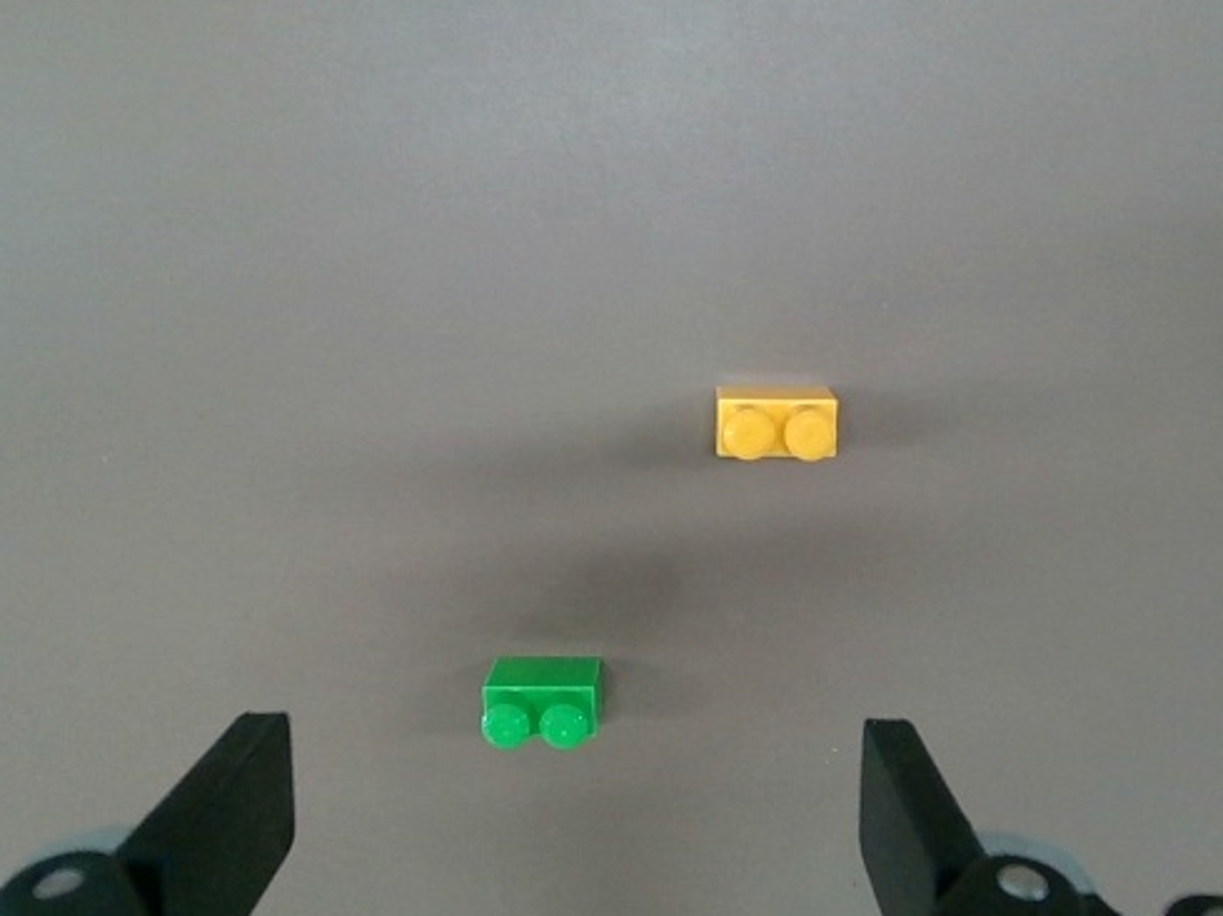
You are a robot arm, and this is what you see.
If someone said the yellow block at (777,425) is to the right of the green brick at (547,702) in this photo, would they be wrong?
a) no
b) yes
a
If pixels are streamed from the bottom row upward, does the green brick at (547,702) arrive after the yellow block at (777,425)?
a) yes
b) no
b
